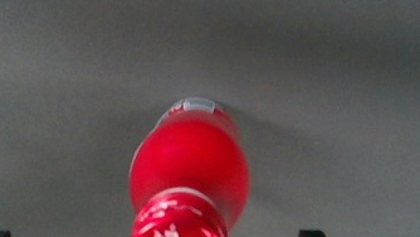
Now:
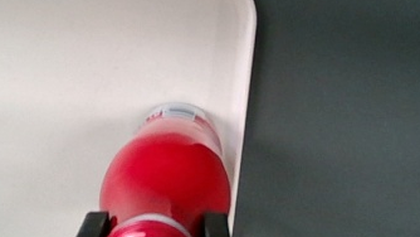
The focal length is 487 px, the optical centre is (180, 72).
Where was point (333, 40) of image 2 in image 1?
out of view
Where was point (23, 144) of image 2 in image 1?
out of view
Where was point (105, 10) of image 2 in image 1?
out of view
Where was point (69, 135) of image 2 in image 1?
out of view
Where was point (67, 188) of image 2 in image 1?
out of view
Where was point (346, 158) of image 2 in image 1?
out of view
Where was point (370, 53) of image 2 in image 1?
out of view
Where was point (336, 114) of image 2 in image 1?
out of view
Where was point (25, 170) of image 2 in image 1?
out of view
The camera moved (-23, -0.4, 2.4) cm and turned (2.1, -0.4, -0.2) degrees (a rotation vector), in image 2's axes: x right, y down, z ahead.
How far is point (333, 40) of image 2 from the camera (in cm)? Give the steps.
Same point in image 1: out of view, so can't triangulate
Depth by eye: about 29.0 cm
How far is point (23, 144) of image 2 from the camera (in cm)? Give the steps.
Same point in image 1: out of view, so can't triangulate
Depth by eye: about 29.9 cm
